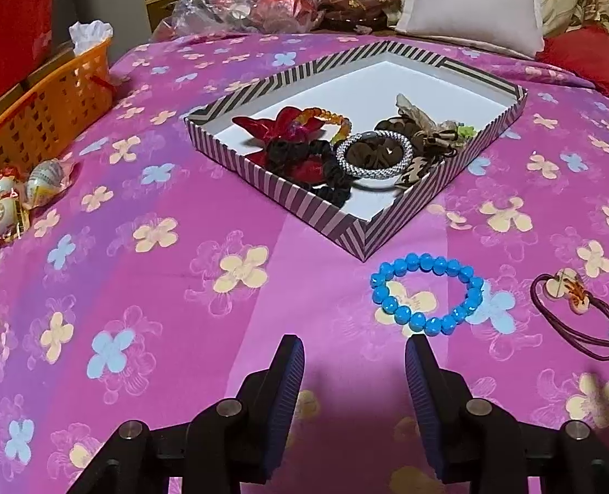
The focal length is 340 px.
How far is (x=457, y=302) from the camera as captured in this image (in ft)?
0.61

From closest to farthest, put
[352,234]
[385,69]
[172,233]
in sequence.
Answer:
1. [352,234]
2. [172,233]
3. [385,69]

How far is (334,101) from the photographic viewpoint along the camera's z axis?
360 millimetres

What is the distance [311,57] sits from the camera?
0.48 metres

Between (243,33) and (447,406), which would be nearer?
(447,406)

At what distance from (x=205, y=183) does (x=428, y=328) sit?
0.716 feet

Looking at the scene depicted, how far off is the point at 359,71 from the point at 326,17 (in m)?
0.49

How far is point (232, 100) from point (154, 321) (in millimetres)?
235

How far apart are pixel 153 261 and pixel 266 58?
0.41m

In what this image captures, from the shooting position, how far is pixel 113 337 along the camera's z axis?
194mm

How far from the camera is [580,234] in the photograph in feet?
0.68

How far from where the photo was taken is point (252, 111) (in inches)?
13.81

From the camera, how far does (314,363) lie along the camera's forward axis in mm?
172

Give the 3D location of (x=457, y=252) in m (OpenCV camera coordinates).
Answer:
(0.102, 0.003, 0.209)

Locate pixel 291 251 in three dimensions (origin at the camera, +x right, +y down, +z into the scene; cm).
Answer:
(-0.9, 0.3, 22.6)

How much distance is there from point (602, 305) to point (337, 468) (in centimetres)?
20.1

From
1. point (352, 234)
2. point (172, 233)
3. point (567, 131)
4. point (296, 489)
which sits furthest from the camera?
point (567, 131)

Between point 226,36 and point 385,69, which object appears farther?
point 226,36

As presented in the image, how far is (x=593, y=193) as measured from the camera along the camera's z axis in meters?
0.24

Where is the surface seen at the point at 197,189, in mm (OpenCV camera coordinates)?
(-95, -50, 284)

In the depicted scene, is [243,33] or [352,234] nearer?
[352,234]

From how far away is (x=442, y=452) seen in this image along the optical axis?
6.1 centimetres

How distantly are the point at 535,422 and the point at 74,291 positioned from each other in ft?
1.07
